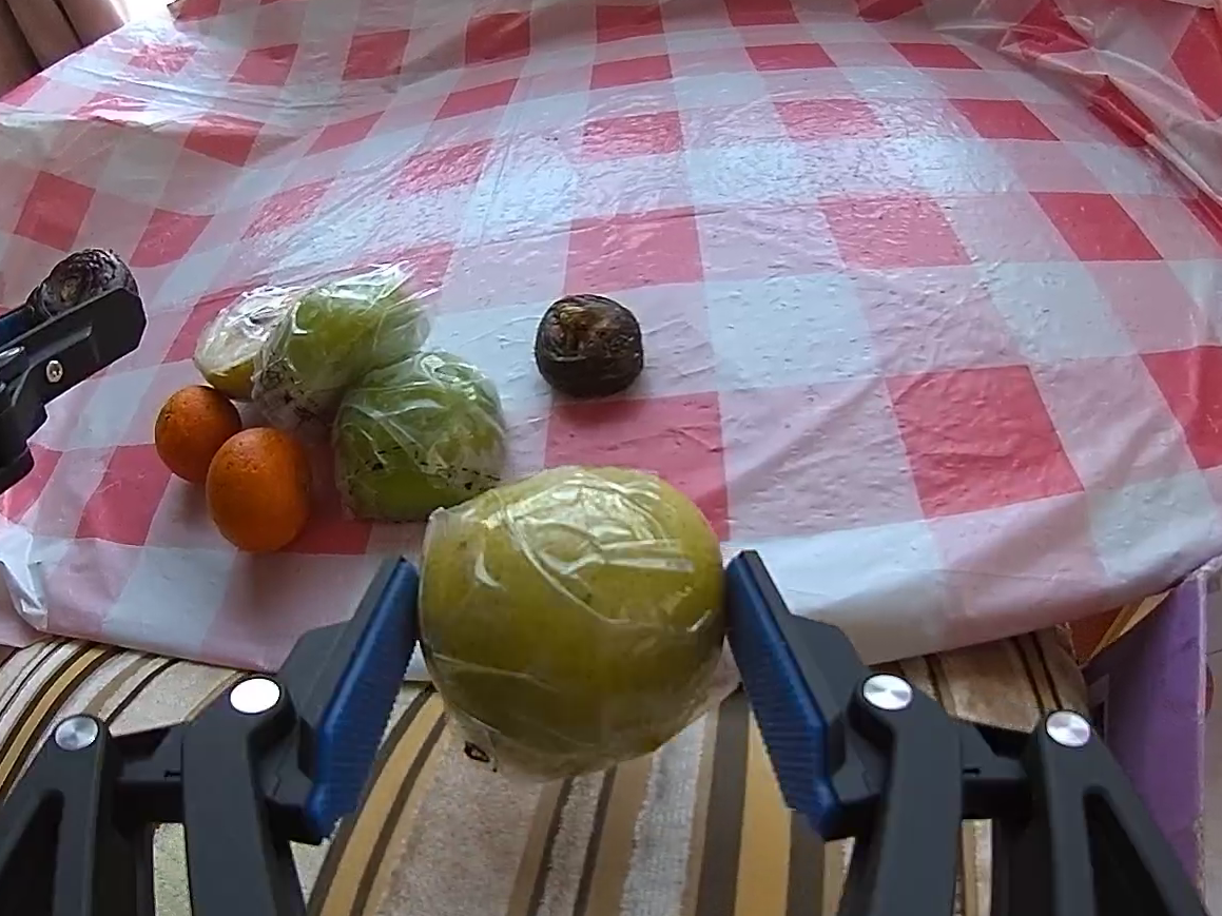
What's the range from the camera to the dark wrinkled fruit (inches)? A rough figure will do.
8in, roughly.
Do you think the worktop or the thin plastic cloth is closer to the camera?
Looks like the worktop.
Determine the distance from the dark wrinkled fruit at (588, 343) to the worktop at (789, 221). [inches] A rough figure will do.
Looks like 5in.
